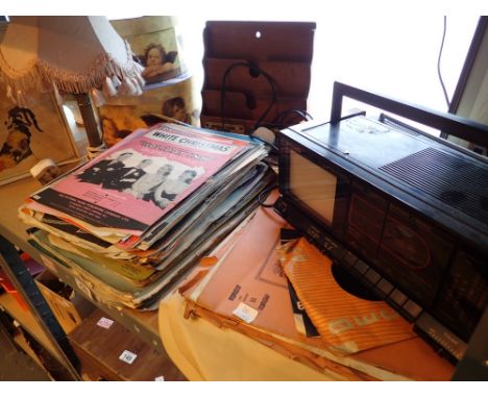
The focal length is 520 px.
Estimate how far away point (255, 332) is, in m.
0.601
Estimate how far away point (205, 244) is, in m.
0.709
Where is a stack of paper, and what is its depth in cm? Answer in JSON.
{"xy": [272, 313], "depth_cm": 61.2}
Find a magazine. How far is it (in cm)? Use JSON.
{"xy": [140, 178], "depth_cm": 73.7}
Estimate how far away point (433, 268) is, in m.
0.556
